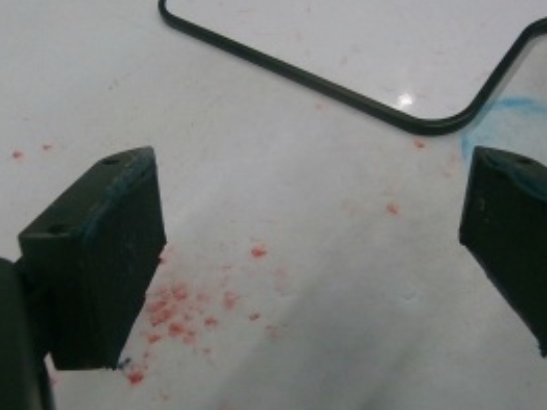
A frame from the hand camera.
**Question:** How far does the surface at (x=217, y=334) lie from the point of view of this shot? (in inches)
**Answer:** Roughly 5.2 in

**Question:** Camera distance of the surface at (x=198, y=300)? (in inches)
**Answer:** Roughly 5.5 in

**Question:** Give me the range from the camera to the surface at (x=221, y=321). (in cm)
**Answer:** Roughly 13.5 cm

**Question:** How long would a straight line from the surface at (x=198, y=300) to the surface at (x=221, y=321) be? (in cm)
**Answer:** Roughly 1.0 cm

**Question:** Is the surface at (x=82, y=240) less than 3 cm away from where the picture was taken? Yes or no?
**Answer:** No

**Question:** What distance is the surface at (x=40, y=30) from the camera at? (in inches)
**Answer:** Roughly 9.0 in

